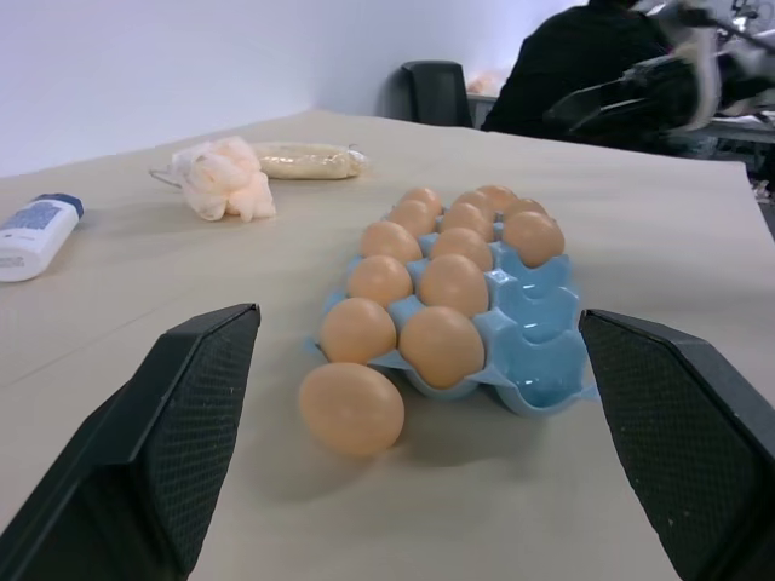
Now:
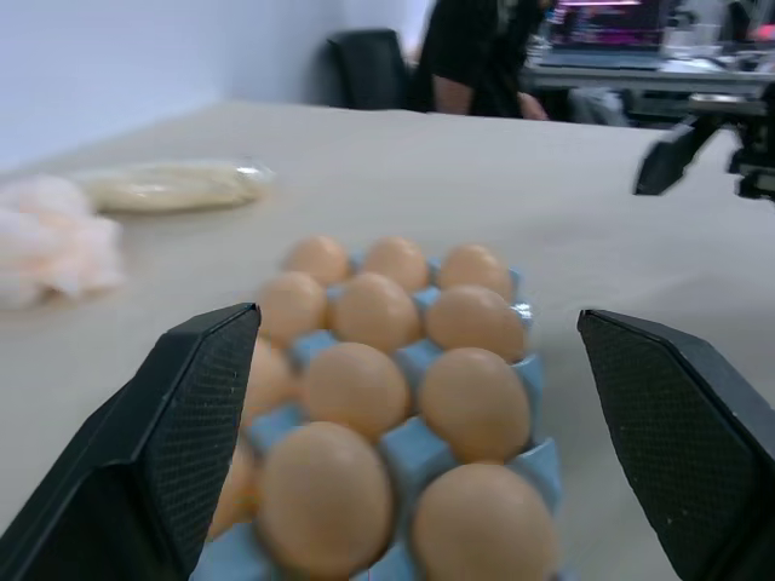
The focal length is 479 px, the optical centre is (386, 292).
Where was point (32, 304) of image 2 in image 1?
[220, 218]
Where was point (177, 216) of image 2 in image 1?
[303, 180]
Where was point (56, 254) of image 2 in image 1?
[239, 186]
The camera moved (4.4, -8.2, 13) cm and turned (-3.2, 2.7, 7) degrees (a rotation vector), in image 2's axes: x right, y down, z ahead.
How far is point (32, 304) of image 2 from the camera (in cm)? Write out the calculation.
Same point in image 1: (220, 218)
Lens distortion: small
Without the rotation = (220, 218) rotated by (3.2, -2.7, -7) degrees = (183, 212)
Parallax in x = 183 - 32 = 151 px
Pixels from centre = 183 - 386 = -203 px
Depth = (focal length * move right - pixels from centre * move ahead) / parallax = (479 * 4.4 - (-203) * 13) / 151 = (2107.6 - (-2639)) / 151 = 4746.6 / 151 = 31.4 cm
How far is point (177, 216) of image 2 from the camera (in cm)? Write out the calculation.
Same point in image 1: (303, 180)
Lens distortion: small
Without the rotation = (303, 180) rotated by (3.2, -2.7, -7) degrees = (263, 163)
Parallax in x = 263 - 177 = 86 px
Pixels from centre = 263 - 386 = -123 px
Depth = (focal length * move right - pixels from centre * move ahead) / parallax = (479 * 4.4 - (-123) * 13) / 86 = (2107.6 - (-1599)) / 86 = 3706.6 / 86 = 43.1 cm
